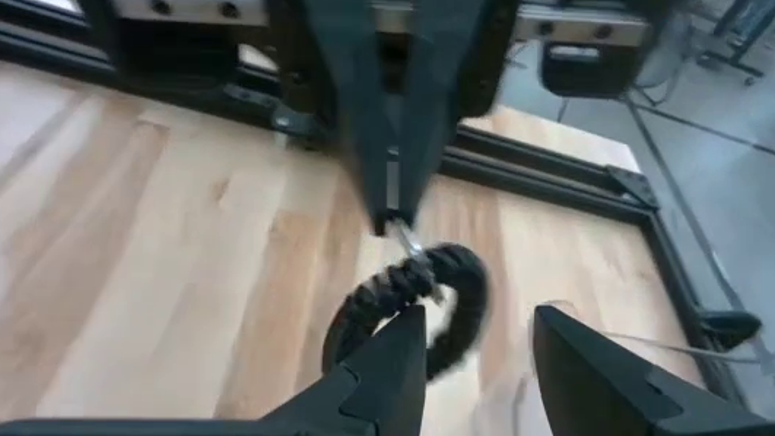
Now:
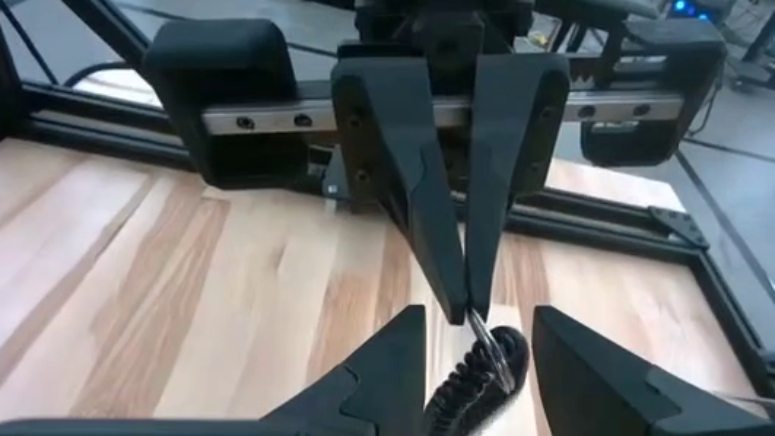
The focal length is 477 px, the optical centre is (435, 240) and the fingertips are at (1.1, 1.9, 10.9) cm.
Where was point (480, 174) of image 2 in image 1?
[418, 75]
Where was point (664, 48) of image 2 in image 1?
out of view
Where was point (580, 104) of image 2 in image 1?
[537, 18]
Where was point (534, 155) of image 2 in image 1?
[483, 70]
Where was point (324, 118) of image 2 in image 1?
[254, 11]
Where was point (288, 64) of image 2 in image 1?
out of view
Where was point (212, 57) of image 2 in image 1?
out of view
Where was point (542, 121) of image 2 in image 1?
[493, 28]
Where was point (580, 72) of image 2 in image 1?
out of view
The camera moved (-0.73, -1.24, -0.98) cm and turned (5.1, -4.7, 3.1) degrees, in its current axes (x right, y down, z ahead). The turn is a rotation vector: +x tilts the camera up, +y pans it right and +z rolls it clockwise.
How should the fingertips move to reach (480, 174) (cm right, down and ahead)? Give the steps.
In image 1: (418, 75)
Lens distortion: small
Without the rotation = (418, 75) rotated by (-5.1, 4.7, -3.1) degrees = (450, 121)
Parallax in y = 121 - 174 = -53 px
Pixels from centre = 121 - 240 = -119 px
Depth = (focal length * move down - pixels from centre * move ahead) / parallax = (477 * (-1.24) - (-119) * (-0.98)) / (-53) = (-591.48 - 116.62) / (-53) = -708.1 / (-53) = 13.4 cm
Right of the camera = (x - centre x) * depth / focal length = (480 - 435) * 13.4 / 477 = 1.3 cm
Down from the camera = (y - centre y) * depth / focal length = (174 - 240) * 13.4 / 477 = -1.9 cm
Offset = (right, down, depth) - fingertips = (1.3, -1.9, 13.4) - (1.1, 1.9, 10.9) = (0.2, -3.8, 2.5) cm
If I closed now, would that point be between the fingertips? no
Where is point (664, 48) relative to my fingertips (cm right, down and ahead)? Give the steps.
In image 1: out of view, so can't triangulate
Depth by eye: about 16.2 cm
Right of the camera = (x - centre x) * depth / focal length = (664 - 435) * 16.2 / 477 = 7.8 cm
Down from the camera = (y - centre y) * depth / focal length = (48 - 240) * 16.2 / 477 = -6.5 cm
Offset = (right, down, depth) - fingertips = (7.8, -6.5, 16.2) - (1.1, 1.9, 10.9) = (6.7, -8.4, 5.3) cm
If I closed now, would that point be between the fingertips? no
